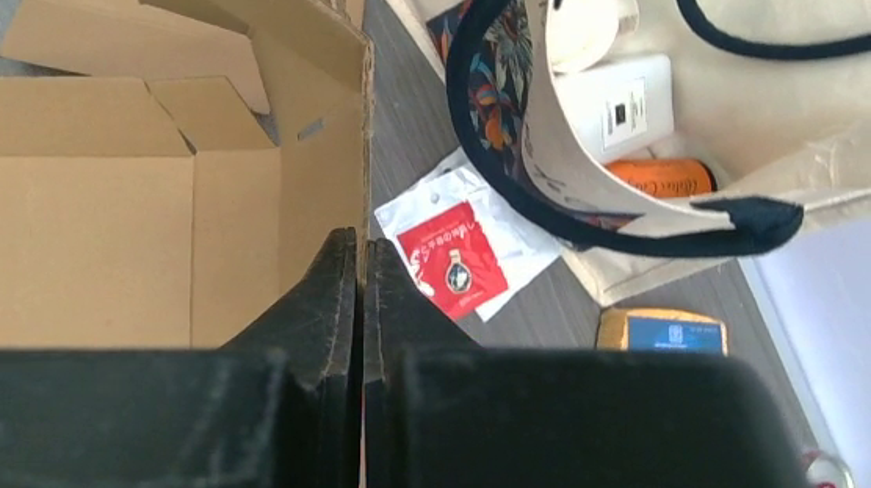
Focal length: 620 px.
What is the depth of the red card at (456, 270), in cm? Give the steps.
Physical span ~ 7.9 cm
Edge pixels: (431, 220), (476, 309)
Apparent span = sqrt((476 - 431)**2 + (309 - 220)**2) = 100 px
Distance = focal length * physical span / apparent span = 620 * 7.9 / 100 = 49.0 cm
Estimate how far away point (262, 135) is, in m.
0.36
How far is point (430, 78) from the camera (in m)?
0.50
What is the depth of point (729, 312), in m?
0.57
